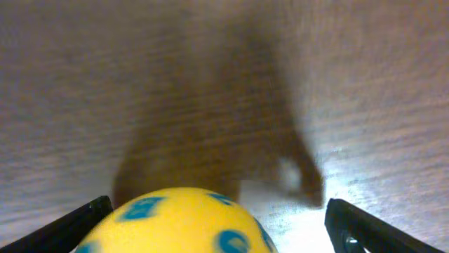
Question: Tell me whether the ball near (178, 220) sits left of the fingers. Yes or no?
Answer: Yes

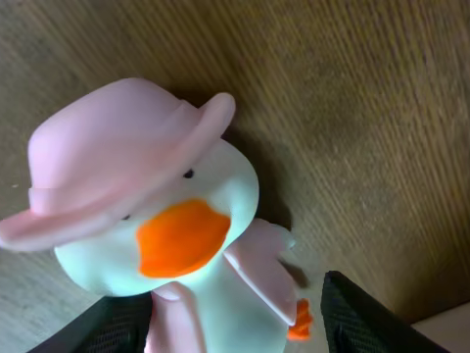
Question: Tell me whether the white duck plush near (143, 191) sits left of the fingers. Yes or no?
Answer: Yes

